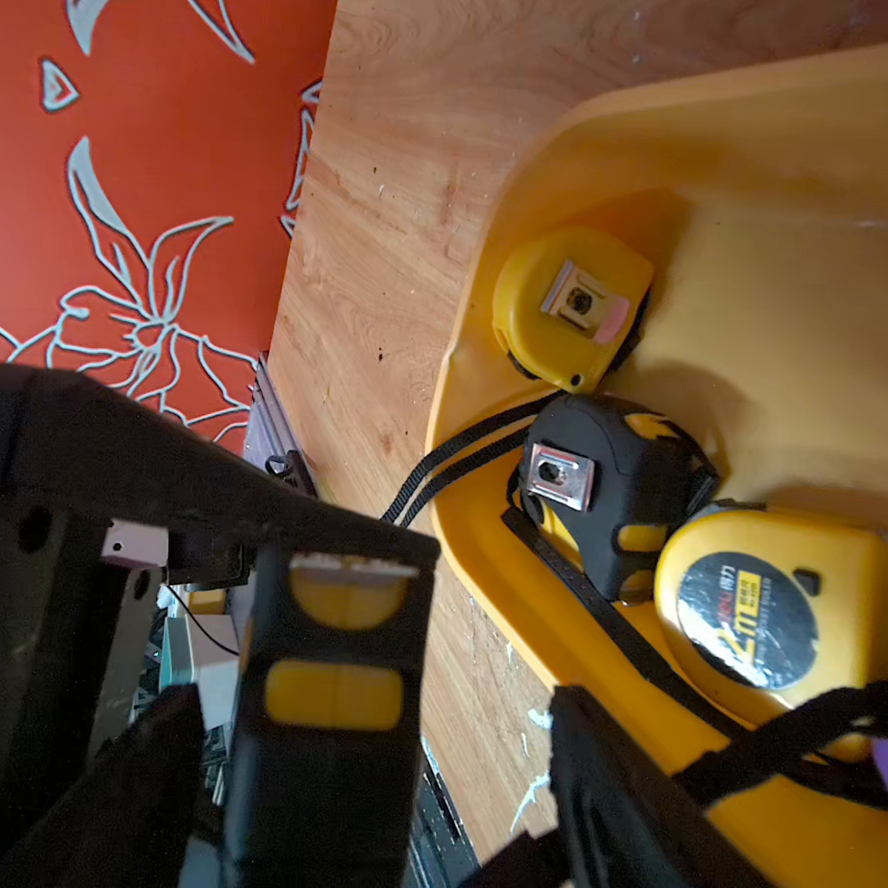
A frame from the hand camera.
[INFO] jaw tips to the dark round tape measure at <747, 615> forward along the approach axis: 4.4 centimeters
[INFO] the dark round tape measure at <747, 615> sideways correction: Right: 10.3 centimeters
